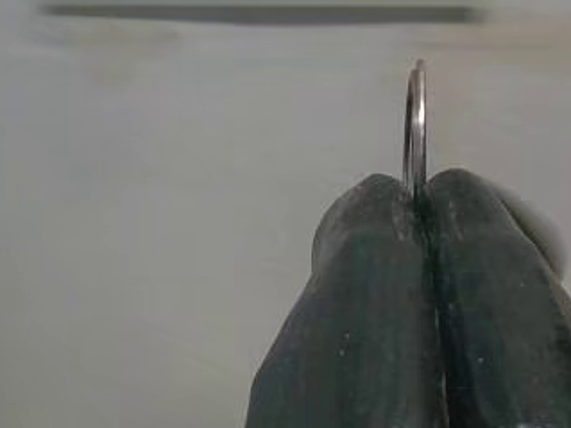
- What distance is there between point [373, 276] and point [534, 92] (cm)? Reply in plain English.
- Between point [373, 276] and point [534, 92], the distance is 35.4 centimeters.
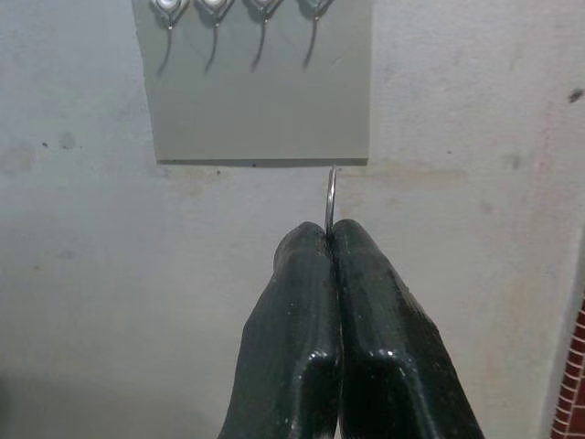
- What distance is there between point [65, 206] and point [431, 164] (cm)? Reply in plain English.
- Between point [65, 206] and point [431, 164], the distance is 53.7 centimeters.
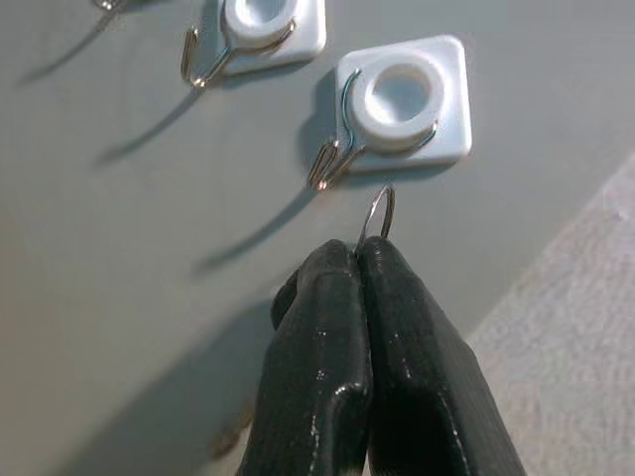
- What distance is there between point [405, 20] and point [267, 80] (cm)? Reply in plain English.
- Between point [405, 20] and point [267, 80], the distance is 4.7 centimeters.
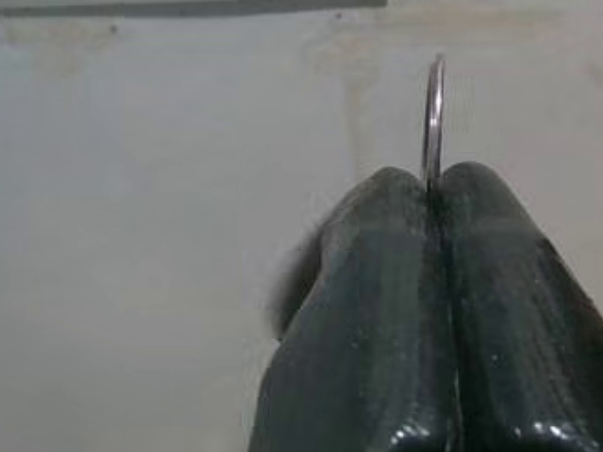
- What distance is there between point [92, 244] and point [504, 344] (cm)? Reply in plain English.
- Between point [92, 244] and point [504, 344], the distance is 58.9 centimeters.
